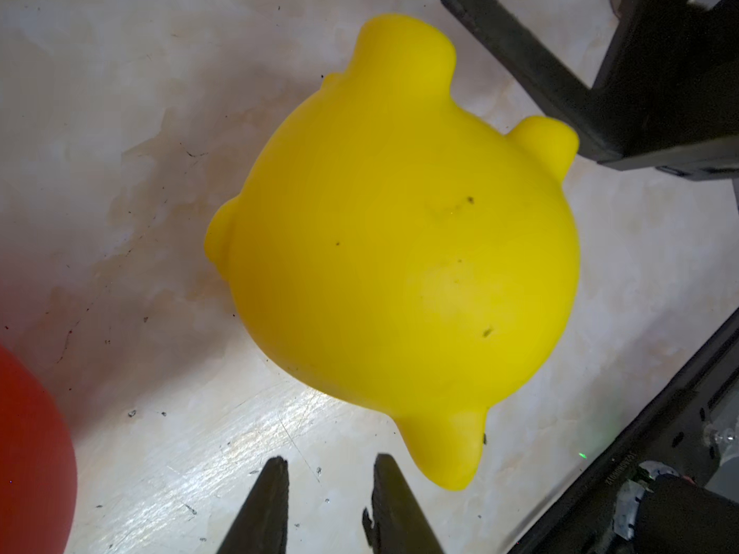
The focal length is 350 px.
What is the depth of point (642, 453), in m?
0.25
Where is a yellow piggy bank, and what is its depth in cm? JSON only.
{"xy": [391, 247], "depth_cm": 8.1}
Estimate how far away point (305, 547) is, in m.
0.18
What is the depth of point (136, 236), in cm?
14.5
